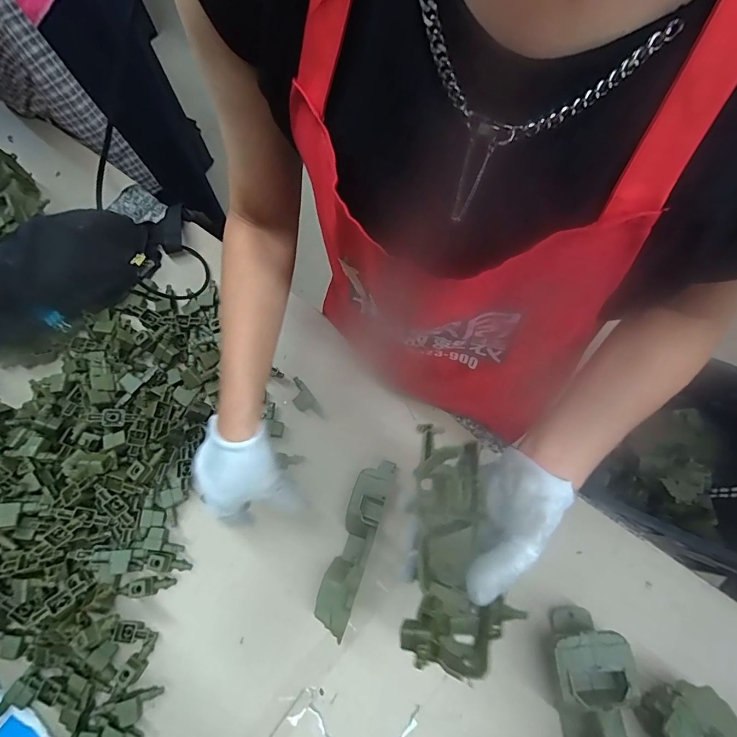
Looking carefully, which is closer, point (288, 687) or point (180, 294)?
point (288, 687)

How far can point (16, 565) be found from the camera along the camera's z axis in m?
0.453

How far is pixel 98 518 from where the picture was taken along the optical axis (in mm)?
482

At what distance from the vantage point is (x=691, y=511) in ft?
3.265

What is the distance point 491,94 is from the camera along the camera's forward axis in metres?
0.183

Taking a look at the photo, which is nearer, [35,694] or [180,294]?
[35,694]

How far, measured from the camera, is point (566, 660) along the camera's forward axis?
1.342ft

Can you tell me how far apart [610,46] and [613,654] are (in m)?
0.505

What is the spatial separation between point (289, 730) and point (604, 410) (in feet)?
1.512

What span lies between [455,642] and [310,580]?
21.1cm

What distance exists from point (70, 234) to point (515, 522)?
62.2 centimetres

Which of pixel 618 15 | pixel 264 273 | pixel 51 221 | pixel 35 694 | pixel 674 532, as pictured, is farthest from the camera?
pixel 674 532

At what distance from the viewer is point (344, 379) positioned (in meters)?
0.544

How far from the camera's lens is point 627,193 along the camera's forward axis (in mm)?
187

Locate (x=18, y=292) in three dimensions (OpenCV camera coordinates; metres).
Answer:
(-0.431, -0.094, 0.502)

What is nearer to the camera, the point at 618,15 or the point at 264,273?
the point at 618,15

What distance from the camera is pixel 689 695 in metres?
0.399

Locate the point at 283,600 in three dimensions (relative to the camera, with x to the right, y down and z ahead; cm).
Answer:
(-10.0, 27.4, 48.1)

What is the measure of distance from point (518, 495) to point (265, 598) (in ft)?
1.099

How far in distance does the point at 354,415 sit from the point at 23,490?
39.1 centimetres

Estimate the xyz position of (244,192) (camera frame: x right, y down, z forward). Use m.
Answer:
(-0.111, -0.157, 0.364)

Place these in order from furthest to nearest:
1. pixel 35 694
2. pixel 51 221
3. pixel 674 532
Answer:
pixel 674 532, pixel 51 221, pixel 35 694

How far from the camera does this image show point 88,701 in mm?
436
